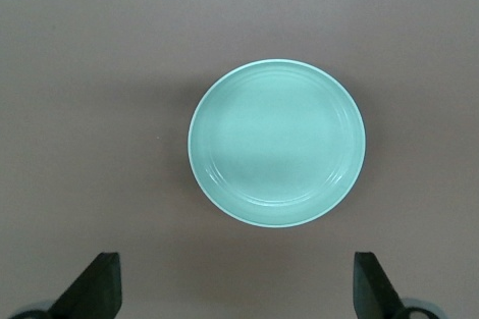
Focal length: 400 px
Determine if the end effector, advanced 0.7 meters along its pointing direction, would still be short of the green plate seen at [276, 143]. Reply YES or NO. NO
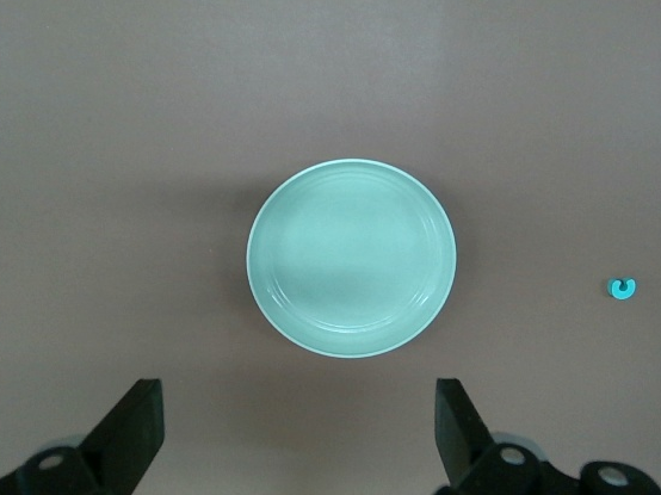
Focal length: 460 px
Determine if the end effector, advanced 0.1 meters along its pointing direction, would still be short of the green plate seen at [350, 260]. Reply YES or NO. YES
